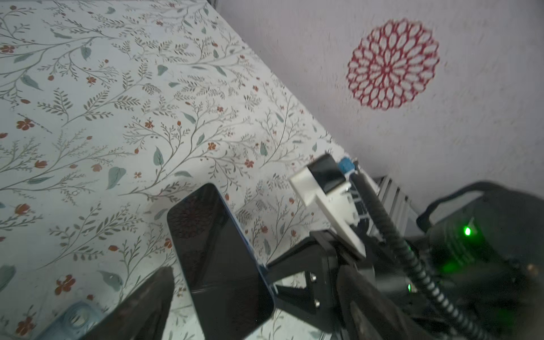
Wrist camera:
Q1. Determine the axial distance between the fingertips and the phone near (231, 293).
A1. 52 millimetres

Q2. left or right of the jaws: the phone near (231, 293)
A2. left

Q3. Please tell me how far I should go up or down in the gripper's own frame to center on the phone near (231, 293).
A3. 94 millimetres down

